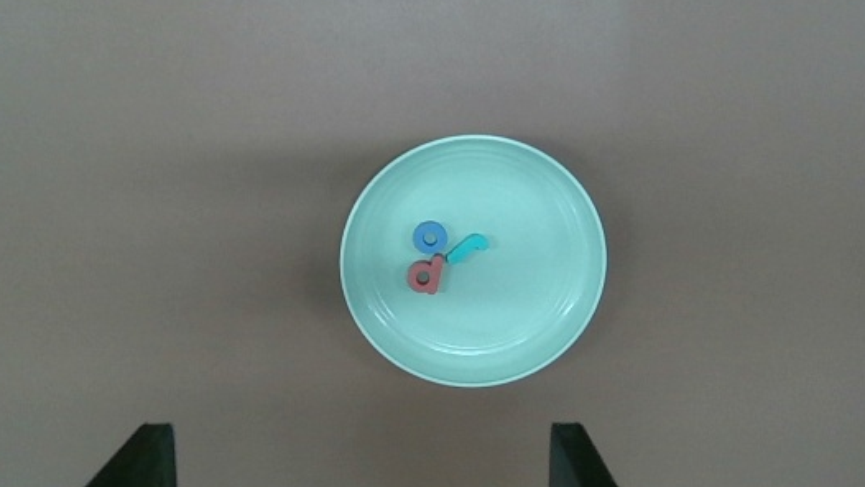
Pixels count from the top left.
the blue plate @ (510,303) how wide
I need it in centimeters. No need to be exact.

20 cm

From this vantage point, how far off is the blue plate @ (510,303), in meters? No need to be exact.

0.50 m

